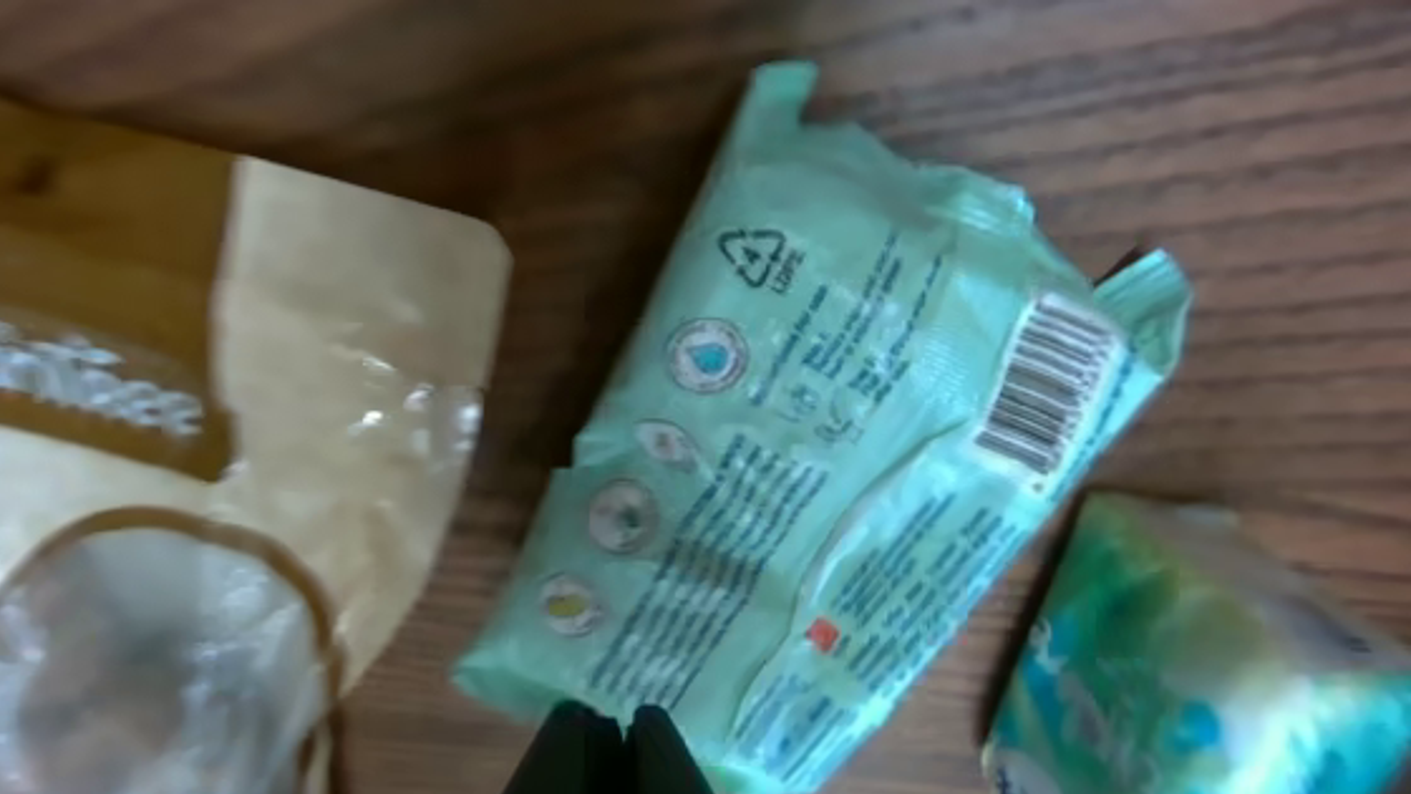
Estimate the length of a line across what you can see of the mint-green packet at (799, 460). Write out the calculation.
Physical span ≈ 7.3 cm
Endpoints: (616, 368), (1010, 566)
Span in pixels = √((1010 - 616)² + (566 - 368)²) = 441 px
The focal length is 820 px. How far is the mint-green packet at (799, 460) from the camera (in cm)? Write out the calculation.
Depth = focal length × physical span / span in pixels = 820 × 7.3 / 441 = 13.6 cm
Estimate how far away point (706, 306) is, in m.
0.12
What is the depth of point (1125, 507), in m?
0.14
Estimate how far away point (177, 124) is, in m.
0.14
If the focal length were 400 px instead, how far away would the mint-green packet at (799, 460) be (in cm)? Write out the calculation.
Depth = focal length × physical span / span in pixels = 400 × 7.3 / 441 = 6.6 cm
